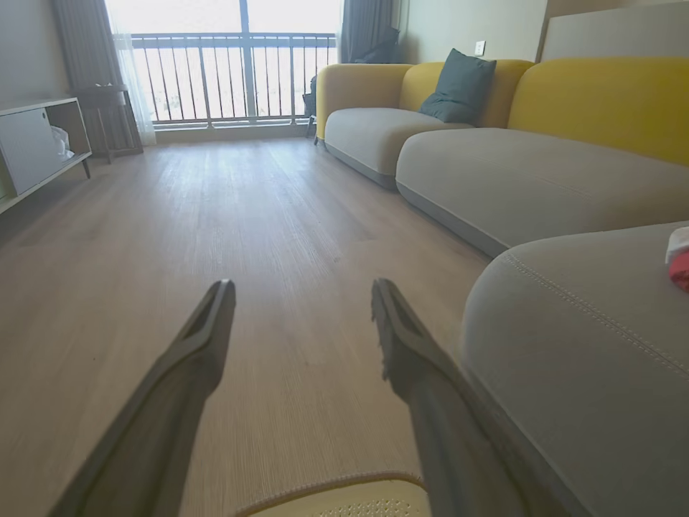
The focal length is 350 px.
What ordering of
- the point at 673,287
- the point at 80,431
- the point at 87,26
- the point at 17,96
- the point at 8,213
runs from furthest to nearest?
the point at 87,26 > the point at 17,96 > the point at 8,213 > the point at 80,431 > the point at 673,287

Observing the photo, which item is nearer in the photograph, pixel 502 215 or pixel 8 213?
pixel 502 215

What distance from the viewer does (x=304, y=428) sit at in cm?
66.5

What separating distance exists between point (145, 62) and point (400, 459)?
11.719 ft

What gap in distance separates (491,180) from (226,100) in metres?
2.931

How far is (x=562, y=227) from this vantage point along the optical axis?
3.110 ft

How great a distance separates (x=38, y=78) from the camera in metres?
2.074

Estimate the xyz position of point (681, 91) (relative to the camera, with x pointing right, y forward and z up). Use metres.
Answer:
(1.028, 1.092, 0.509)

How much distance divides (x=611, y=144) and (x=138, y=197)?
214.5 centimetres

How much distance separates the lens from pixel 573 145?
1.223 meters

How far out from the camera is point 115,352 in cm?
81.9

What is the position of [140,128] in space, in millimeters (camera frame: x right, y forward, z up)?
(-1806, 2923, 1148)

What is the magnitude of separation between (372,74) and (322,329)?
7.574ft

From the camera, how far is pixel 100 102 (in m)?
2.438

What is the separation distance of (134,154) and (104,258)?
201.5 cm

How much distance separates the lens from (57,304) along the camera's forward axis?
975mm

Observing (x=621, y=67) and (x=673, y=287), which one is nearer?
(x=673, y=287)

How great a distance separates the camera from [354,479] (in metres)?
0.441

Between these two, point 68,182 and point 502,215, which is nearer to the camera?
point 502,215

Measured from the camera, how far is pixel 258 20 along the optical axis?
300.1 cm

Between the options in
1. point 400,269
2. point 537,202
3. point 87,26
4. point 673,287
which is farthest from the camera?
point 87,26

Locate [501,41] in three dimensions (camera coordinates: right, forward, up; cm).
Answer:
(90.4, 204.9, 125.6)

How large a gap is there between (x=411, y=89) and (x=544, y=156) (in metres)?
1.682
